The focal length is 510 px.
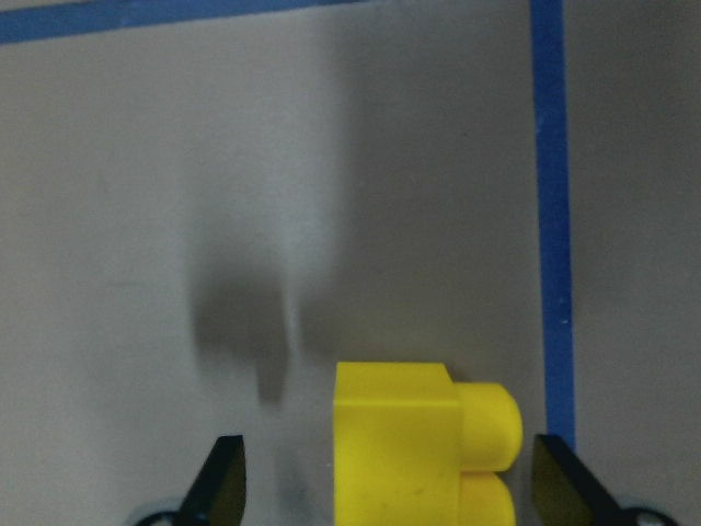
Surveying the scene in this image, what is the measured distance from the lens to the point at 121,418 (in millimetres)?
183

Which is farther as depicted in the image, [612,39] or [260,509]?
[260,509]

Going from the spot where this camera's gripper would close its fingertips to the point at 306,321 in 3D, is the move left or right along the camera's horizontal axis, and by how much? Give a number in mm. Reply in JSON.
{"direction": "left", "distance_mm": 29}

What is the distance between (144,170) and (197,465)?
10.6cm

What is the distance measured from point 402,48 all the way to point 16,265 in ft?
0.483

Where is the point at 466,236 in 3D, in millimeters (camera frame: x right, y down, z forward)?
(37, -10, 169)

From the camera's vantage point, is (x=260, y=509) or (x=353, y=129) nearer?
(x=353, y=129)

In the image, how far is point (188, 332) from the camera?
176 mm

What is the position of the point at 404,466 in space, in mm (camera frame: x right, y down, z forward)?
(15, 60, 151)

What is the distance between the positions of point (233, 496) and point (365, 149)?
10.9 cm

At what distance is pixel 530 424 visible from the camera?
7.12 inches

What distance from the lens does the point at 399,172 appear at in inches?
6.51

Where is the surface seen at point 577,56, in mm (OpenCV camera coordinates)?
(70, -65, 158)

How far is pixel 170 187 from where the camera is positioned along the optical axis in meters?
0.167

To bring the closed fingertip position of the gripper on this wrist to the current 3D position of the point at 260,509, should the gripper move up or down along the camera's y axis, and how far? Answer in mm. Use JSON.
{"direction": "down", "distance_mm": 33}

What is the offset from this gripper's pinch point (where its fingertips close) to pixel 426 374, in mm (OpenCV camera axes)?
(11, -22, 5)

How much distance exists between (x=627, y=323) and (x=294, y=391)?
0.117m

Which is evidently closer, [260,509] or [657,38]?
[657,38]

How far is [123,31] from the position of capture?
6.24 inches

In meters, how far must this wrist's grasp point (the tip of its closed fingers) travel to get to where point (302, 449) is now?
0.040

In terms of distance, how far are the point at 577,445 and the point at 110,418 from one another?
16.8cm

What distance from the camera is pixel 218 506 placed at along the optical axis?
0.389 ft

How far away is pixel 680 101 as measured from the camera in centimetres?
16.0

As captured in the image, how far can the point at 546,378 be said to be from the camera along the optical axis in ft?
0.582

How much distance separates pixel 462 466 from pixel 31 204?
0.163m
